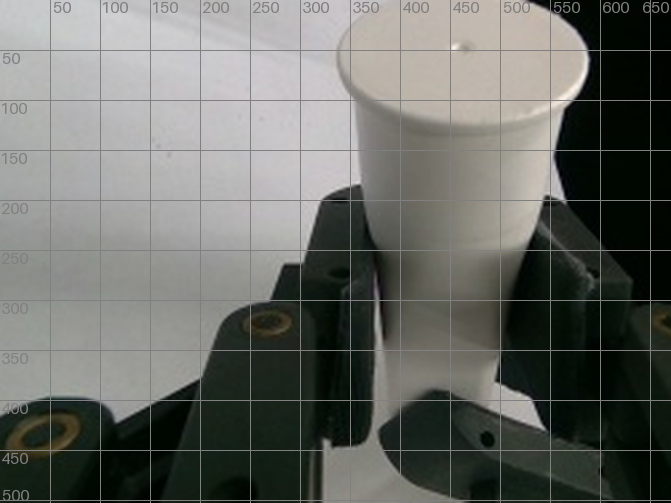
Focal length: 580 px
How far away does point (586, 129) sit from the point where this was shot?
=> ~23.0in
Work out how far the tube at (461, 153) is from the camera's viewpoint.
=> ~2.7in
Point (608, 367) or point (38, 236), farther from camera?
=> Point (38, 236)
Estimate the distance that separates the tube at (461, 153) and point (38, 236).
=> ~4.2in
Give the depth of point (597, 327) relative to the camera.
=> ~3.0in
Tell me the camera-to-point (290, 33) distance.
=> ~9.2in
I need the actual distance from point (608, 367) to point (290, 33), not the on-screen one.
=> ~7.7in
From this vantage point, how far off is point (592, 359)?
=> ~3.0in
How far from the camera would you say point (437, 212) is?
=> ~3.1in
